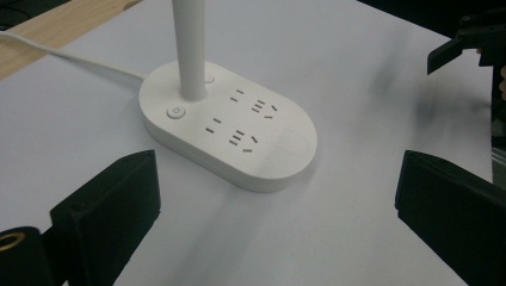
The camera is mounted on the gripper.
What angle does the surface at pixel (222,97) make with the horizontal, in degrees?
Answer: 1°.
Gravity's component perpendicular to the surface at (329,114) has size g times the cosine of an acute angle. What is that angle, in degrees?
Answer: 0°.
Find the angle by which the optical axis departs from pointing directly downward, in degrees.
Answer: 33°.
